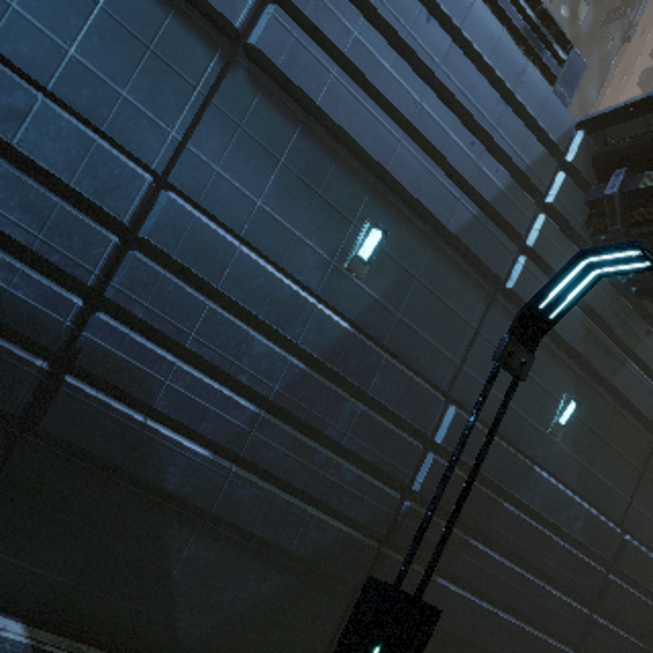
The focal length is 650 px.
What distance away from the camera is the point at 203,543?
30.1ft

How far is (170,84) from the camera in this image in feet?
30.9

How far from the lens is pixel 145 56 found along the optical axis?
9.25m

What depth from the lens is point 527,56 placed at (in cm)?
1343

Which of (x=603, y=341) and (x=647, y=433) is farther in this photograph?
(x=647, y=433)

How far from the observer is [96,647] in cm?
816

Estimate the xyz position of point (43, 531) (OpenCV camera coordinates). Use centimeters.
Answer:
(-371, 271, 804)

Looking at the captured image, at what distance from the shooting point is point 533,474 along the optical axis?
12596 mm

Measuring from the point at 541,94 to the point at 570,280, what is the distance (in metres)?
8.26

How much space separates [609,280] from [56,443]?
11.3 metres

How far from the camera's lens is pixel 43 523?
8.05m

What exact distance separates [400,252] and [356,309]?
1.32 metres

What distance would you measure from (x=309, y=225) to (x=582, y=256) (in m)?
5.40

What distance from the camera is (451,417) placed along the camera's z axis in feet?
37.9

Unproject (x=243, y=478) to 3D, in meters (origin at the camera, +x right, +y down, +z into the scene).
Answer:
(-1.23, 2.29, 9.37)

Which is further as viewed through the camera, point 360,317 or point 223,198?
point 360,317

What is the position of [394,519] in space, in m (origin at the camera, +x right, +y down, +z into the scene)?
(1.18, 3.39, 10.97)

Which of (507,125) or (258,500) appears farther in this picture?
(507,125)

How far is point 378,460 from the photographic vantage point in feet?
35.0

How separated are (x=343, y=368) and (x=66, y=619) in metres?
5.47

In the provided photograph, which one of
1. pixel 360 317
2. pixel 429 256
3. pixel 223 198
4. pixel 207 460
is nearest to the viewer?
pixel 207 460

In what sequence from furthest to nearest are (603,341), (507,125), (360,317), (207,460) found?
(603,341) > (507,125) > (360,317) > (207,460)

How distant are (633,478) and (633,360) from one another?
266 centimetres
